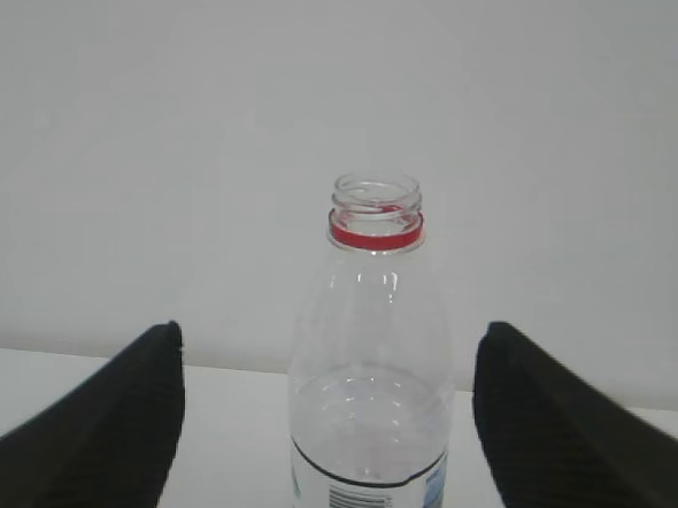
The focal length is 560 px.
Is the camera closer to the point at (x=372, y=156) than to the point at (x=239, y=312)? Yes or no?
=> Yes.
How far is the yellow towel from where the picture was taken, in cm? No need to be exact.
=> No yellow towel in view.
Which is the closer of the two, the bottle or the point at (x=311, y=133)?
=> bottle
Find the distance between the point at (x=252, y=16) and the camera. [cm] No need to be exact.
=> 35
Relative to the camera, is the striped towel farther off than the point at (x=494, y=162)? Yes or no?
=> Striped towel not visible.
